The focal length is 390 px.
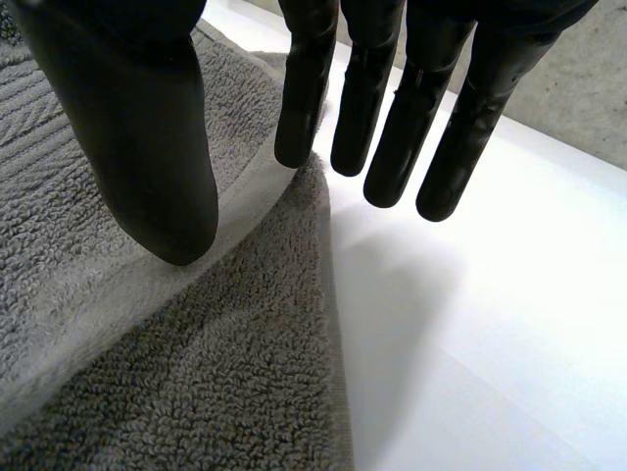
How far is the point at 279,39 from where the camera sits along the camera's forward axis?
0.579m

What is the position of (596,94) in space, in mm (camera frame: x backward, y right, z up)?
(-520, 390, 187)

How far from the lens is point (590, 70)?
1.695 feet

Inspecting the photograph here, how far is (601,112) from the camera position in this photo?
0.523 metres

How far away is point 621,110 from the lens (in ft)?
1.672

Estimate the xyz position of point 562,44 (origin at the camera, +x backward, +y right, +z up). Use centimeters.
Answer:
(-52.6, 34.8, 25.8)

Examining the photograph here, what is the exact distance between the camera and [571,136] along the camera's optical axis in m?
0.552

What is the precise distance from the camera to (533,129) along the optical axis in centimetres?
57.8

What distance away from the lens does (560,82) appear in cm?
54.1

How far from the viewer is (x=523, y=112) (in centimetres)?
58.0

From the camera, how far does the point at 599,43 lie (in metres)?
0.503
